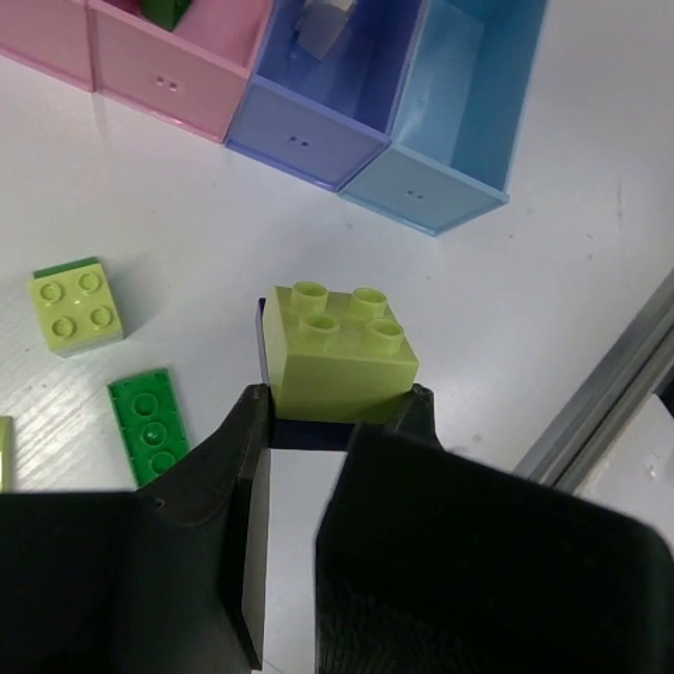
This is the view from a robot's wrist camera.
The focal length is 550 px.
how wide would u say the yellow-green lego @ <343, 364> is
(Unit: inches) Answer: roughly 1.4 in
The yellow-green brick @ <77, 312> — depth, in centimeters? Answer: roughly 23.7 cm
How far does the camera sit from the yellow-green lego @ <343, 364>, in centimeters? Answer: roughly 12.6 cm
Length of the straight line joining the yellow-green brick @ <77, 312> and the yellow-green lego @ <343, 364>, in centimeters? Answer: roughly 15.5 cm
